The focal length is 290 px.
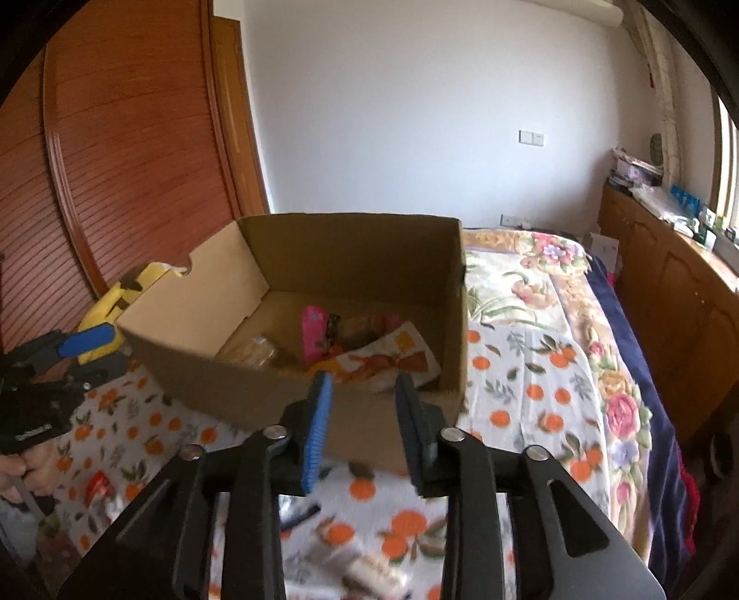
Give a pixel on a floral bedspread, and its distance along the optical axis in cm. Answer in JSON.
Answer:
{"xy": [545, 286], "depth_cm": 81.0}

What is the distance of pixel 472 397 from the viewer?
25.6cm

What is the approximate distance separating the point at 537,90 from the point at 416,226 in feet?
5.941

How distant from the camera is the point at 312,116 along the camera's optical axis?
5.482ft

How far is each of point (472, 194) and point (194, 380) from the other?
6.384 ft

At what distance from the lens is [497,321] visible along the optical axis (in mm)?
717

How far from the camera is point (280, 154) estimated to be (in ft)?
6.306

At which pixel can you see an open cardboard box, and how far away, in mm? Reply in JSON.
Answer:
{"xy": [259, 401], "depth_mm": 176}

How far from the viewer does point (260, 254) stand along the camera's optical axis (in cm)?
39.5

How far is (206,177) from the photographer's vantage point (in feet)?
3.000

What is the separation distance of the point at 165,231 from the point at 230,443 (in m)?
0.866

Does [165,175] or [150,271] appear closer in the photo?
[150,271]

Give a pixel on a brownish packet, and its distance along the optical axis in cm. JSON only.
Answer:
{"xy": [249, 353], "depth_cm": 29.6}

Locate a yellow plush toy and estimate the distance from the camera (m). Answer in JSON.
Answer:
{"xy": [134, 281], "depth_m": 0.560}

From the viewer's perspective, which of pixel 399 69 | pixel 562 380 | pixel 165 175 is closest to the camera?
pixel 562 380

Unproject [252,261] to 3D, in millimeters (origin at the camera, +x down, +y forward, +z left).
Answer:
(-66, 400, 165)

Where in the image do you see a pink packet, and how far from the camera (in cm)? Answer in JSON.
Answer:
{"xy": [314, 336], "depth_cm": 29.7}

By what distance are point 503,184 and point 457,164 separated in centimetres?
34.3

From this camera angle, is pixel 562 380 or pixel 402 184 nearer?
pixel 562 380

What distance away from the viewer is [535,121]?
1263 mm

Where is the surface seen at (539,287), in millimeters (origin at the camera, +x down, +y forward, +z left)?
(-62, 812, -586)

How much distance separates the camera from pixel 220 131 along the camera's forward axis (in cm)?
90.0
